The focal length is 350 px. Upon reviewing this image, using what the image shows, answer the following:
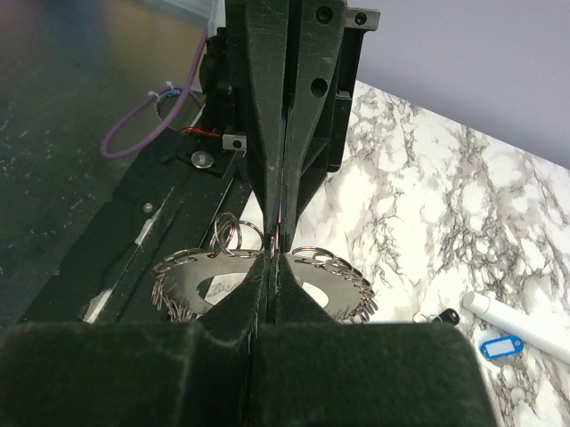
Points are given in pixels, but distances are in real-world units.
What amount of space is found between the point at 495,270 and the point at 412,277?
14.9 centimetres

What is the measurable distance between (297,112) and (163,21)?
1.948 feet

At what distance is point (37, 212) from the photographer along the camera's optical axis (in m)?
0.39

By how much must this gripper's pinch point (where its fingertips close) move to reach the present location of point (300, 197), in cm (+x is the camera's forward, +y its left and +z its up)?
(5.3, -1.4, 3.0)

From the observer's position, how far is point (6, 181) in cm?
40.0

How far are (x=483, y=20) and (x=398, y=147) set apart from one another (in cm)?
25.5

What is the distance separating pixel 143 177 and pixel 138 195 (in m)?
0.03

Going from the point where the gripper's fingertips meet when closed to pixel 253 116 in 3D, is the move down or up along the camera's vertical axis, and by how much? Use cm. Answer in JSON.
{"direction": "up", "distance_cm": 7.6}

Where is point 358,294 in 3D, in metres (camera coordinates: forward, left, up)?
(0.194, -0.039, -0.044)

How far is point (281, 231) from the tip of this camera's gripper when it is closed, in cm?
2.0

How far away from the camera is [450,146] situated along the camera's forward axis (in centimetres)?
65.3

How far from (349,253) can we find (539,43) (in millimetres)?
508

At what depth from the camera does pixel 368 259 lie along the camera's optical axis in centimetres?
47.2

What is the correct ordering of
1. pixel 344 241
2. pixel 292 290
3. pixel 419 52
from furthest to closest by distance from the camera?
pixel 419 52 > pixel 344 241 > pixel 292 290

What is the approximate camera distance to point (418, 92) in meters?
0.71

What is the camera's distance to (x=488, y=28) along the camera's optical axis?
1.953ft

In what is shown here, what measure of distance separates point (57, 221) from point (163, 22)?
1.404ft

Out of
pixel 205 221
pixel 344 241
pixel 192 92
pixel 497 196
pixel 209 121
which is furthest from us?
pixel 497 196

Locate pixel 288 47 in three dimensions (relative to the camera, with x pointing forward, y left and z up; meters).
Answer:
(0.174, 0.000, 0.084)

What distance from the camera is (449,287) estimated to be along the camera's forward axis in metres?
0.48

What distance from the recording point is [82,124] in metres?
0.47

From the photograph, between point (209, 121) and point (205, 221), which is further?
point (209, 121)

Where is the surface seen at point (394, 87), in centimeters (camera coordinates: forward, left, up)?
(71.8, -22.0, 26.4)

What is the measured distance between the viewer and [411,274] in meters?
0.48

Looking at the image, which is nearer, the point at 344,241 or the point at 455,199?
the point at 344,241

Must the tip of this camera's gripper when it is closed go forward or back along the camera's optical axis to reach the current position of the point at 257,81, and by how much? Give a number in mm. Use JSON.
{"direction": "forward", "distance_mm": 22}

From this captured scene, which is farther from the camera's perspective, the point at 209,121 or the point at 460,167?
the point at 460,167
